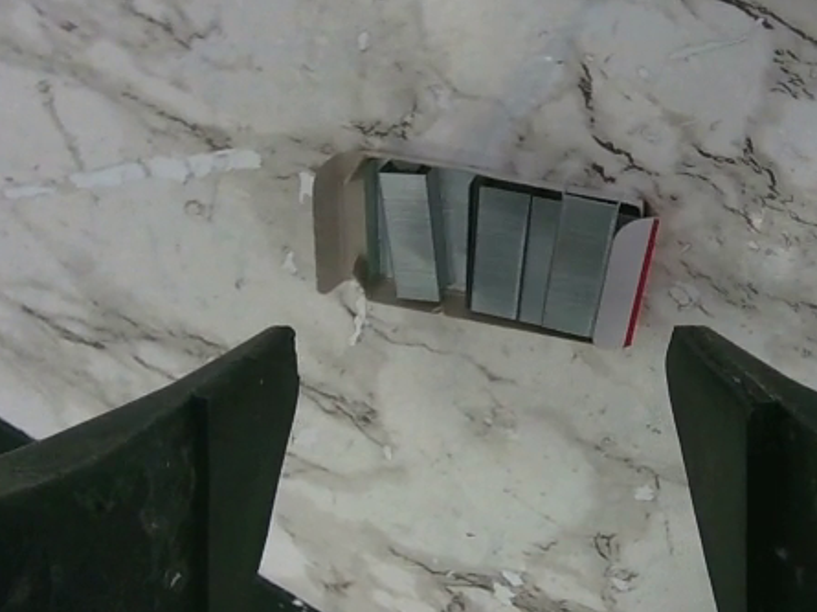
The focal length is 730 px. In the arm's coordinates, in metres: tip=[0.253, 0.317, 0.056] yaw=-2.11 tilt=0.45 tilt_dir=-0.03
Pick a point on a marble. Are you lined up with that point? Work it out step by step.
Marble: at (803, 24)
Spot straight below the gripper: (518, 259)
Error right in the picture ≈ 0.058 m
Error up in the picture ≈ 0.058 m
Picture right, in the arm's axes = (cos(yaw), sin(yaw)) = (cos(-2.11), sin(-2.11)) = (-0.513, -0.858)
Picture up, in the arm's axes = (-sin(yaw), cos(yaw)) = (0.858, -0.513)
Move = error right × picture right + error up × picture up = 0.058 × (-0.513, -0.858) + 0.058 × (0.858, -0.513) = (0.020, -0.080) m
Goal = tip + move = (0.253, 0.317) + (0.020, -0.080) = (0.273, 0.237) m
Length of the move = √(0.020² + (-0.080)²) = 0.082 m
Lined up (within 0.02 m)? 0.082 ≥ 0.02, so no
